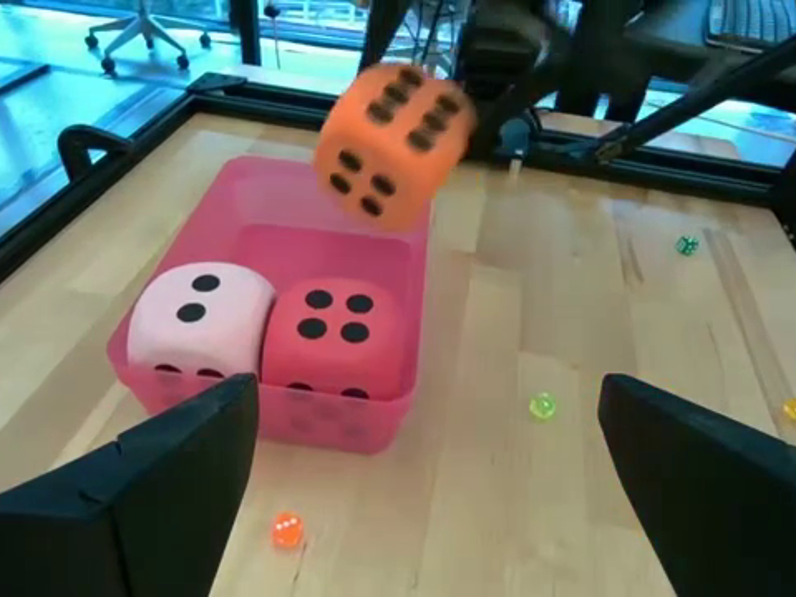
Taking the red die near (334, 332) as reference, the pale pink die near (201, 315) appears on the left side in the photo.
If the robot picked up the pale pink die near (201, 315), it would carry it to the pink-red tray near (395, 249) by moving it to the right in the frame.
the pink-red tray near (395, 249) is the destination; in depth from the camera, the pale pink die near (201, 315) goes farther
